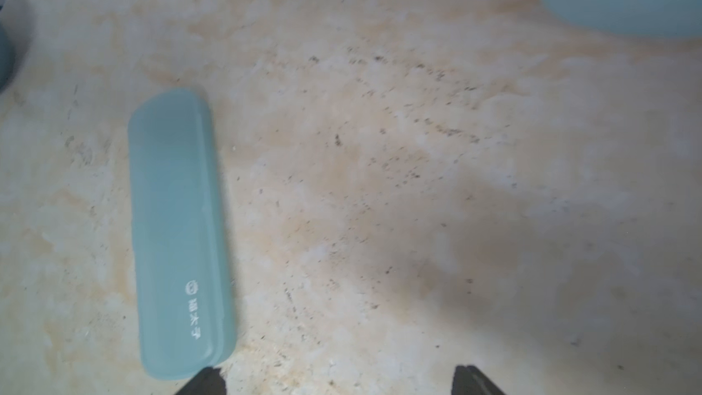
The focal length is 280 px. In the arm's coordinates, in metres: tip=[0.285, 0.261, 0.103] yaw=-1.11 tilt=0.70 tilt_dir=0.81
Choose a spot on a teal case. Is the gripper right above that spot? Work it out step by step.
Teal case: at (186, 316)
Spot straight below the gripper: (379, 320)
Gap right in the image ≈ -0.135 m
Gap up in the image ≈ -0.002 m
Image right, in the arm's axes = (cos(yaw), sin(yaw)) = (cos(-1.11), sin(-1.11)) = (0.445, -0.896)
Image up, in the arm's axes = (-sin(yaw), cos(yaw)) = (0.896, 0.445)
Move = gap right × image right + gap up × image up = -0.135 × (0.445, -0.896) + (-0.002) × (0.896, 0.445) = (-0.062, 0.120) m
Target = tip + move = (0.285, 0.261) + (-0.062, 0.120) = (0.223, 0.381) m
Length of the move = √((-0.062)² + 0.120²) = 0.135 m
Lined up (within 0.02 m)? 0.135 ≥ 0.02, so no
